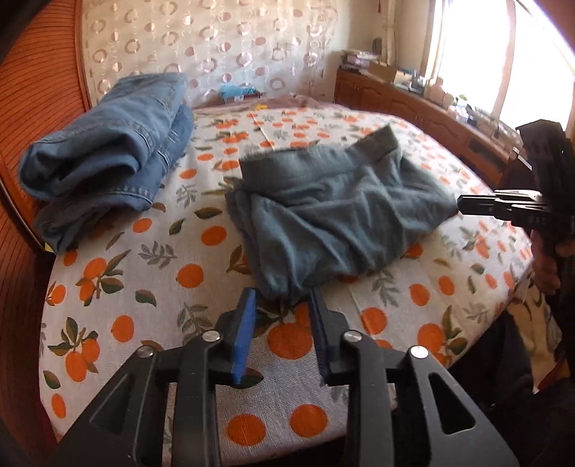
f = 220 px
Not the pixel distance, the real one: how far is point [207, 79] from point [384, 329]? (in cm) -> 210.6 centimetres
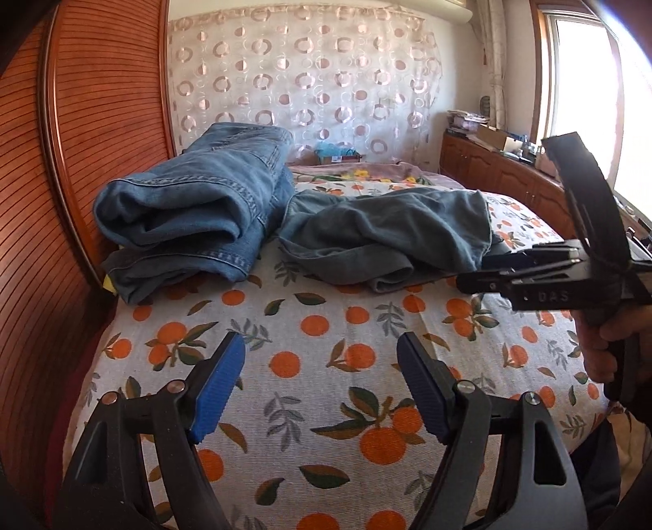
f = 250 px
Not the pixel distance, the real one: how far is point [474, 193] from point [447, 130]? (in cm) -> 221.6 centimetres
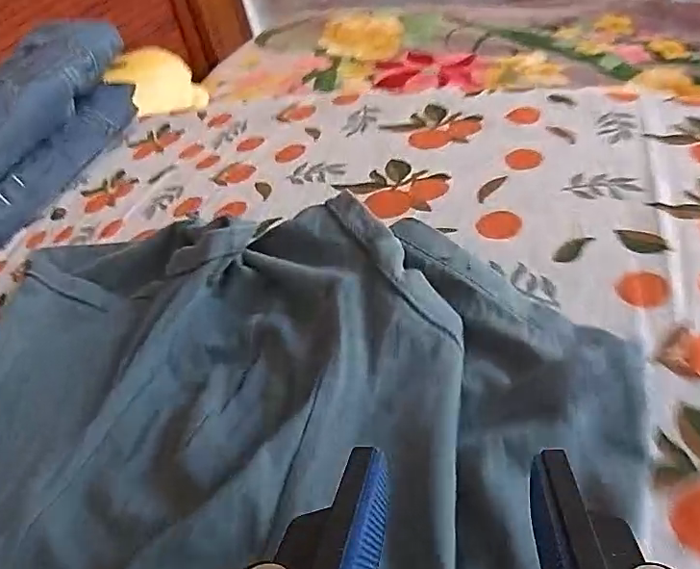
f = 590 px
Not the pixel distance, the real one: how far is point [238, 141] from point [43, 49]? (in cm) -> 21.4 centimetres
